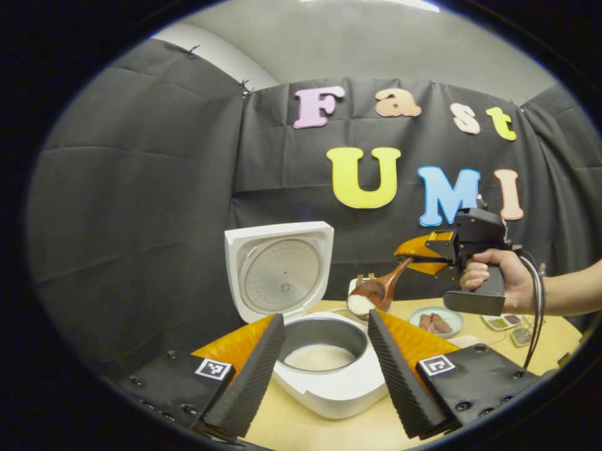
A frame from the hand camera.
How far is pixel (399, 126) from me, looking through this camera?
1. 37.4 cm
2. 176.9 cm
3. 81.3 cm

3

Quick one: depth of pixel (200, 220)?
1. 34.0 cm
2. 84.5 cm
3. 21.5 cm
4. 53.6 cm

2

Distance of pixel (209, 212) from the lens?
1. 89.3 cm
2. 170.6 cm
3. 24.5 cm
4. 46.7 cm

1

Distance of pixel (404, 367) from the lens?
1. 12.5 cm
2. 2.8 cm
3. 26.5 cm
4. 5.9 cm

4

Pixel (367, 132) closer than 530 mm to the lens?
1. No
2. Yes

1

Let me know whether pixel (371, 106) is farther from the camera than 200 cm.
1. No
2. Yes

1

